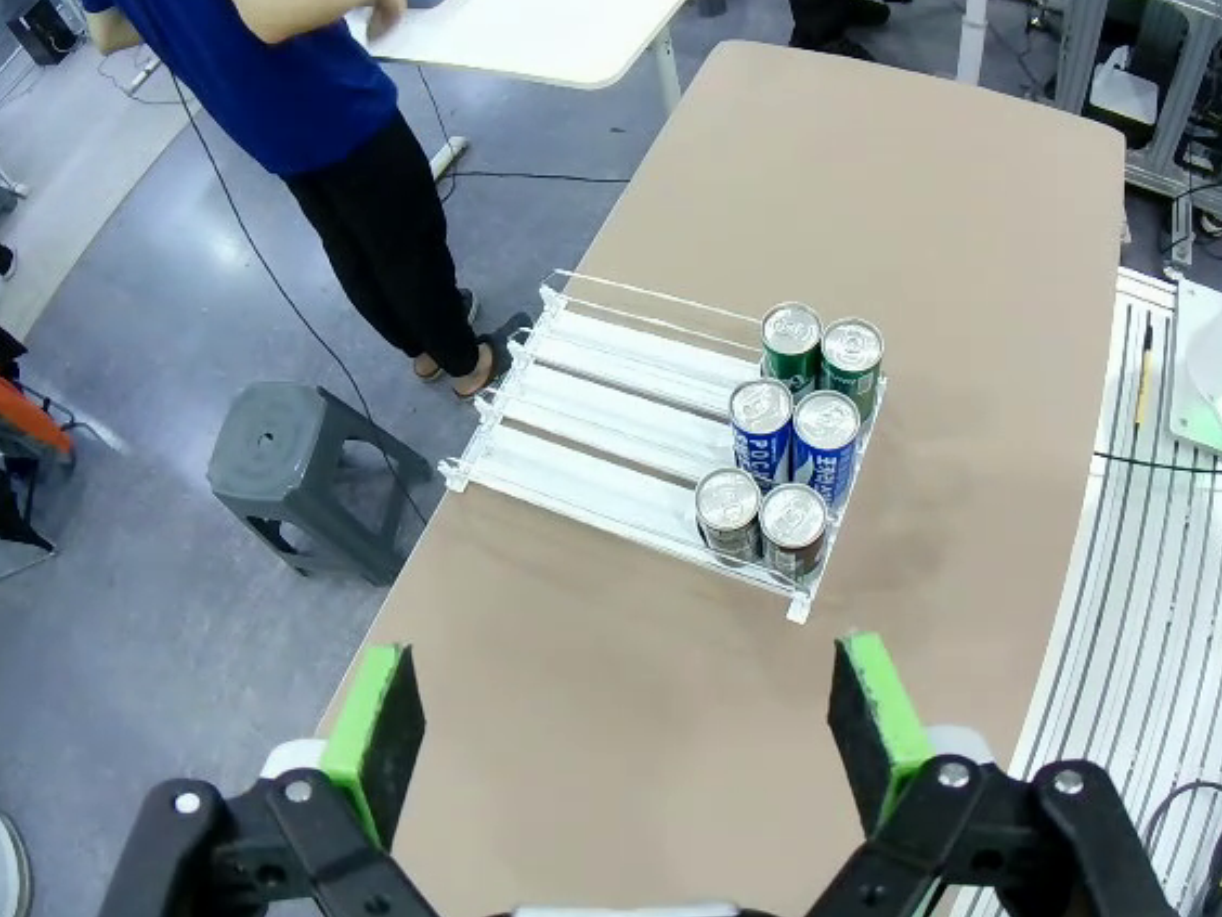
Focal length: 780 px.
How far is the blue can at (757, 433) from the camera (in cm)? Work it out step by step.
Real span ≈ 4.6 cm
Opposite edges: (733, 433), (791, 433)
Apparent span = 791 - 733 = 58 px
Depth = focal length × real span / apparent span = 780 × 4.6 / 58 = 61.9 cm
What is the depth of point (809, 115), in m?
0.940
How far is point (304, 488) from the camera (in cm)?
138.7
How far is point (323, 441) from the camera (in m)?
1.436
